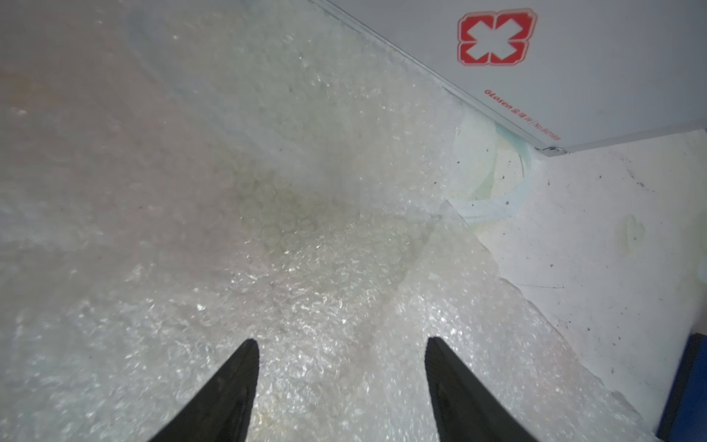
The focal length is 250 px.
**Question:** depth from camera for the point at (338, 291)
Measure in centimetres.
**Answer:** I'd say 15 centimetres.

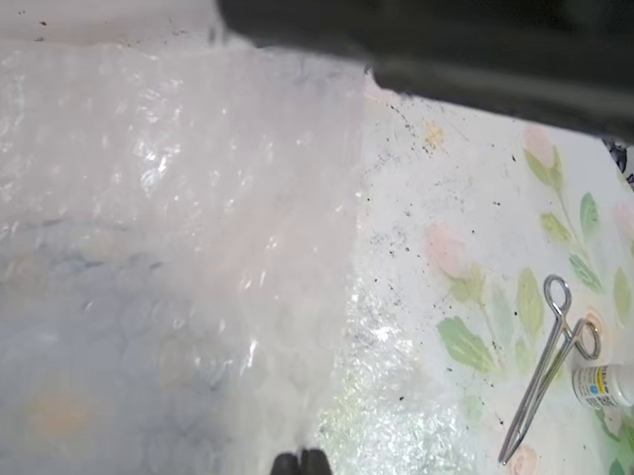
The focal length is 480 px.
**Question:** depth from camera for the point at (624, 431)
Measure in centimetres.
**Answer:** I'd say 38 centimetres.

